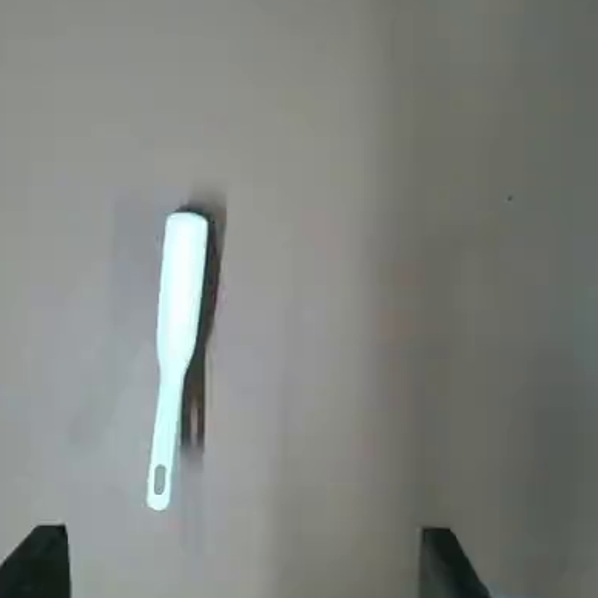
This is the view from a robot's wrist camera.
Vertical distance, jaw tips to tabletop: 18.2 inches
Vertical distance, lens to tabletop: 24.0 inches
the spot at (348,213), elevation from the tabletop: 0.0 inches
